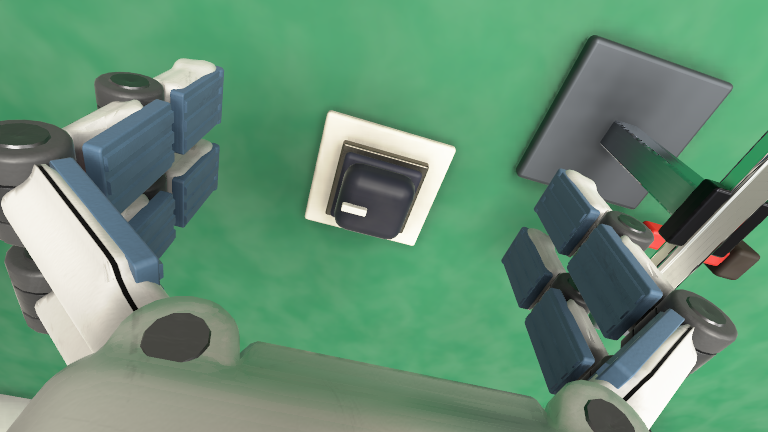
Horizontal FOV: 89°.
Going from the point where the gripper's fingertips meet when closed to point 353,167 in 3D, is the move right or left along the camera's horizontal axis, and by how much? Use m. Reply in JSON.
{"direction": "left", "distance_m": 0.022}

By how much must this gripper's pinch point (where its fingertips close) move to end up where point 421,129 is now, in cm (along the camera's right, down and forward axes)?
(3.0, -5.3, 15.7)

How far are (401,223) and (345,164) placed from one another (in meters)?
0.063

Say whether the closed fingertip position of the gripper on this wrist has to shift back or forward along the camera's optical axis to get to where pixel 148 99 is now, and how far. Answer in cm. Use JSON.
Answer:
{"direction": "back", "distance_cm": 5.1}

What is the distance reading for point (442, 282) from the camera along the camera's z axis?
0.399m

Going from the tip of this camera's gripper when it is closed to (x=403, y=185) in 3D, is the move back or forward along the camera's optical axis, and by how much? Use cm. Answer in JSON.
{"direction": "forward", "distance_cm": 14.1}

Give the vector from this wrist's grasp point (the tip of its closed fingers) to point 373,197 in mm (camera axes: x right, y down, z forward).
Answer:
(-7, 1, 140)

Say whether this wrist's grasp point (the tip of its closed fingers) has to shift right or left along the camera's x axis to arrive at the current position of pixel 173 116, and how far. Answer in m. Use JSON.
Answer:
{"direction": "left", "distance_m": 0.053}

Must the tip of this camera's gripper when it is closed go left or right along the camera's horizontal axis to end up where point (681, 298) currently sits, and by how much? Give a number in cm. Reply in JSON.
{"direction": "right", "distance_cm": 7.1}

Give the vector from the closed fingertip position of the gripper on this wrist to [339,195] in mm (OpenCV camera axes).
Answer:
(-34, -1, 152)

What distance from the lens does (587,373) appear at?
114 millimetres

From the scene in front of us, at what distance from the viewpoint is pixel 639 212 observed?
0.343m

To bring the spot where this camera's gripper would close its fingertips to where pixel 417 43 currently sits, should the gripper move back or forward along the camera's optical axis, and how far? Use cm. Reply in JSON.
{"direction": "forward", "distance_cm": 12.2}

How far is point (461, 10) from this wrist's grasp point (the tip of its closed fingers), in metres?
0.170

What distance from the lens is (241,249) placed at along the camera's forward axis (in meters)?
0.382

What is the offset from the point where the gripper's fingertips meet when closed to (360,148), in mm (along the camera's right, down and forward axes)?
(-18, -37, 151)

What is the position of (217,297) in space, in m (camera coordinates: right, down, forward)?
(-0.180, 0.088, 0.423)

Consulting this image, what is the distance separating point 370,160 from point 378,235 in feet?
0.195

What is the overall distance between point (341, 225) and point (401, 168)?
0.212 feet

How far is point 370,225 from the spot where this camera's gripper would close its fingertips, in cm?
15.7
